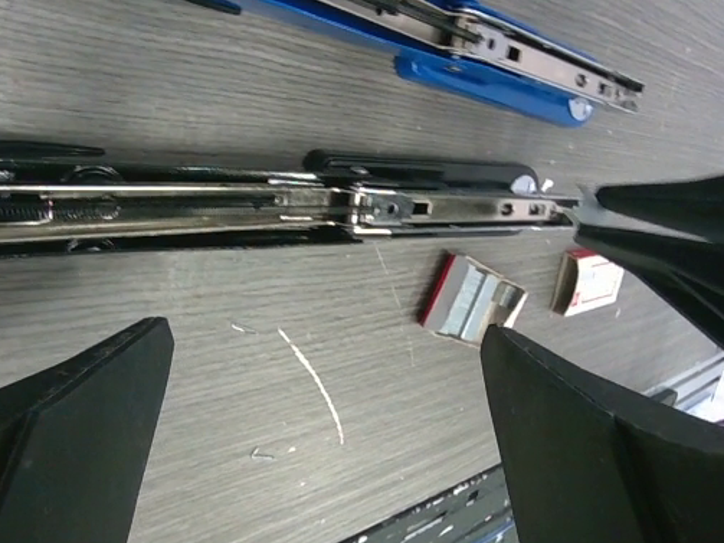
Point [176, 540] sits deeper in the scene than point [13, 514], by 14.0 cm.
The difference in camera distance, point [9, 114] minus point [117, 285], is -3.3 cm.
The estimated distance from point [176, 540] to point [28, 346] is 10.5 cm.
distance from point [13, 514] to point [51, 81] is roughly 10.8 cm
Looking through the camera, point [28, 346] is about 15.4 cm away.
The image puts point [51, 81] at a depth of 13.8 cm.
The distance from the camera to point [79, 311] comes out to 16.1 cm.
